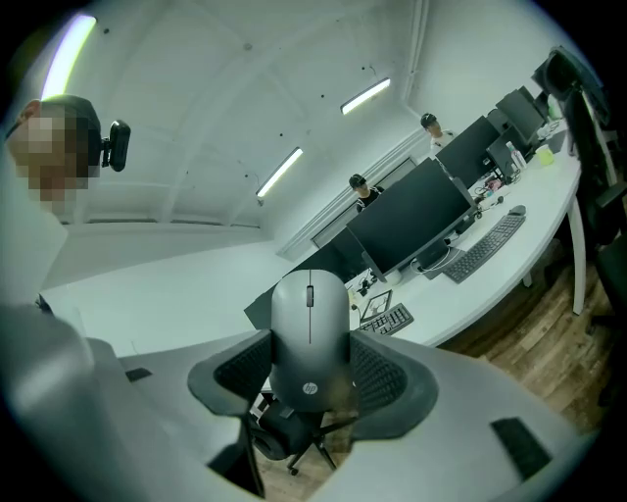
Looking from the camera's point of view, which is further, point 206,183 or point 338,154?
point 338,154

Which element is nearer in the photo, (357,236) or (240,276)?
(357,236)

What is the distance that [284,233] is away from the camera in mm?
4077

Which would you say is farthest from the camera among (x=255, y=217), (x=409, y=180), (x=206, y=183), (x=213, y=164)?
(x=255, y=217)

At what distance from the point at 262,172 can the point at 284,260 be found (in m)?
2.28

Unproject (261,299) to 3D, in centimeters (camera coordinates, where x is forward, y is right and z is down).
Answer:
(101.0, -37.6, 32.5)

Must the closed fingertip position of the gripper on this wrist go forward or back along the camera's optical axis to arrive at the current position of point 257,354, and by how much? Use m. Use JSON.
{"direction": "back", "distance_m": 0.026}

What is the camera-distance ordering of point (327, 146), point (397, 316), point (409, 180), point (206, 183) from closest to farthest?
point (397, 316) < point (409, 180) < point (206, 183) < point (327, 146)

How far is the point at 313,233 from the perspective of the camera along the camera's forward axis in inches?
156.06

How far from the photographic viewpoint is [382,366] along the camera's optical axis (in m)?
0.07

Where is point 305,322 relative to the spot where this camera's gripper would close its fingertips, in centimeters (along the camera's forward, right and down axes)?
(-0.5, 0.1, -0.4)

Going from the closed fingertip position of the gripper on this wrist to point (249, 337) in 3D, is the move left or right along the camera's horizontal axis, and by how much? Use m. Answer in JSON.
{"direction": "left", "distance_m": 0.034}

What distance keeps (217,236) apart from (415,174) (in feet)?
11.06

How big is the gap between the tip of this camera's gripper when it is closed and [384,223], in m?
0.67

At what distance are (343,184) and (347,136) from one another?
131.3 cm

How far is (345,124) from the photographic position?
111.30 inches

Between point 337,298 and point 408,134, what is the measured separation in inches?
179.78

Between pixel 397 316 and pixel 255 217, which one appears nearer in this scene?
pixel 397 316

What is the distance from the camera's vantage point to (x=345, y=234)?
3.711ft

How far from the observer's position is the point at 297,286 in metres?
0.11

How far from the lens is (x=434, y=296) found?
0.45 meters

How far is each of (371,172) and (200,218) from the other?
13.443 feet

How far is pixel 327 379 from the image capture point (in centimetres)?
9.0

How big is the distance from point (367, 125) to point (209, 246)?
4.62 m

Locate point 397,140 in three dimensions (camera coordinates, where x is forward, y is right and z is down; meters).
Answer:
(2.801, 2.070, -2.804)

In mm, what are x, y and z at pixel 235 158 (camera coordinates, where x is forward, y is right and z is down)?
(2232, -1414, -1760)

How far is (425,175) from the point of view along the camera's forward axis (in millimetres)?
538
